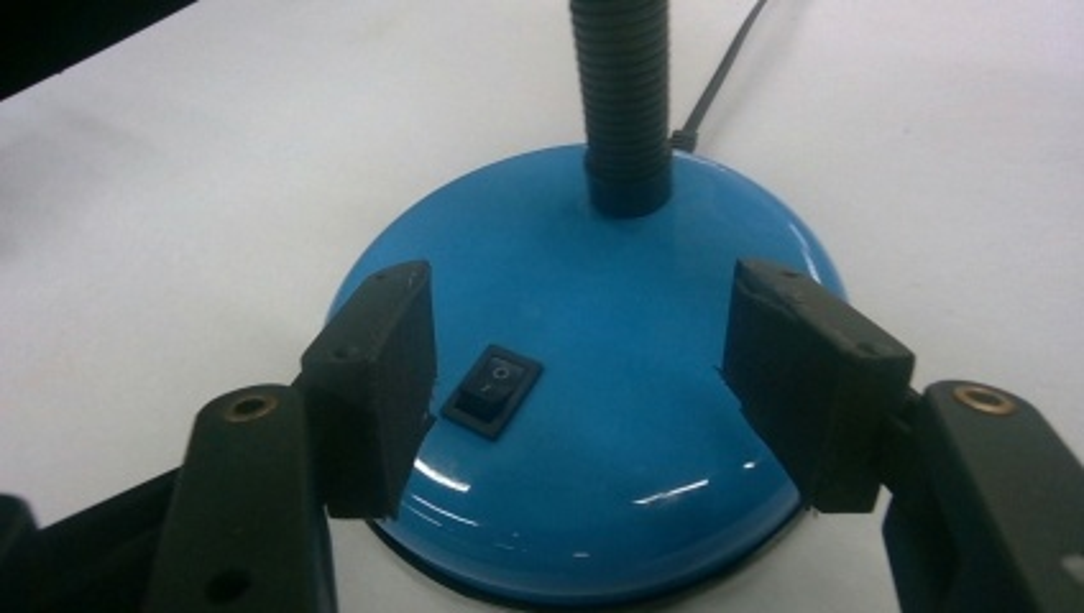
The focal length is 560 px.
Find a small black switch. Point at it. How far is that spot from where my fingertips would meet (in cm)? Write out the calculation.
Where the fingertips would meet: at (585, 338), depth ≈ 11.2 cm
Small black switch: at (487, 399), depth ≈ 12.2 cm
Ahead = object depth - fingertip depth = 12.2 - 11.2 = 1.0 cm
Right of the fingertips ≈ -2.1 cm
Down from the fingertips ≈ 1.4 cm
Distance = sqrt(ahead^2 + right^2 + down^2) = sqrt(1.0^2 + (-2.1)^2 + 1.4^2) = 2.7 cm
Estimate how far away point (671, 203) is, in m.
0.156
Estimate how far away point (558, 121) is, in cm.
24.0
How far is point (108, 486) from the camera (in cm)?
15.7
